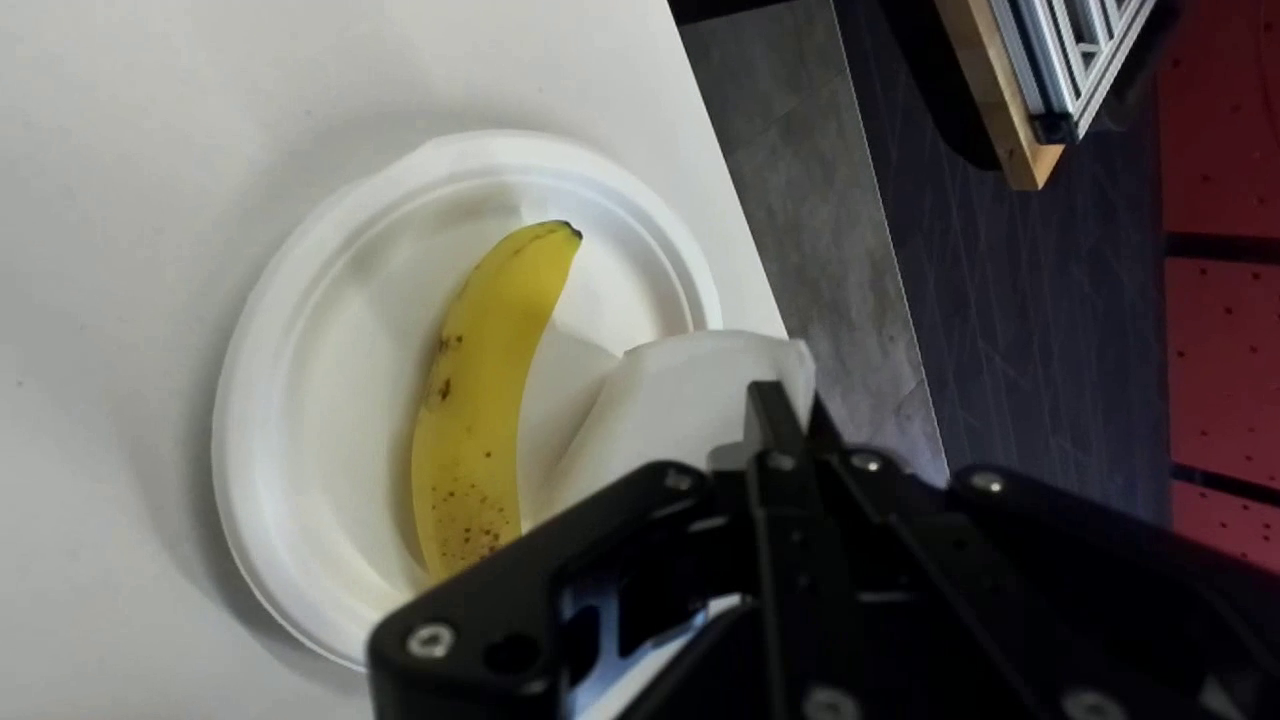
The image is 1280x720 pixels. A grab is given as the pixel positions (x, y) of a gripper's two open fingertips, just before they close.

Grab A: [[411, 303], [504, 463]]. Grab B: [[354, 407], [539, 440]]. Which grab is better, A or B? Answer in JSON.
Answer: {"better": "B", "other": "finger_hits_object"}

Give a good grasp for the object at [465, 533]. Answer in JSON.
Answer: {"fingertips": [[362, 365], [543, 408]]}

